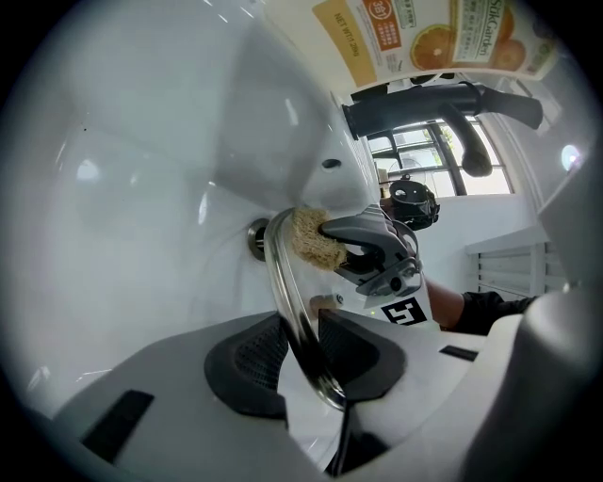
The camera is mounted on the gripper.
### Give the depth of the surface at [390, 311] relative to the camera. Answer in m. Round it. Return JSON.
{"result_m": 0.18}

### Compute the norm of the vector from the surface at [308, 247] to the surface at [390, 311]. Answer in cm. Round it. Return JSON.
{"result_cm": 16}

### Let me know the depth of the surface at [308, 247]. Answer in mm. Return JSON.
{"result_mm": 158}

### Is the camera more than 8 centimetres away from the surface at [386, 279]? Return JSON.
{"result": true}

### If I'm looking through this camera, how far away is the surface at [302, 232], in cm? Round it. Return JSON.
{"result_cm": 16}

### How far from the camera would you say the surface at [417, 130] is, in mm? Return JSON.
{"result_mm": 3019}

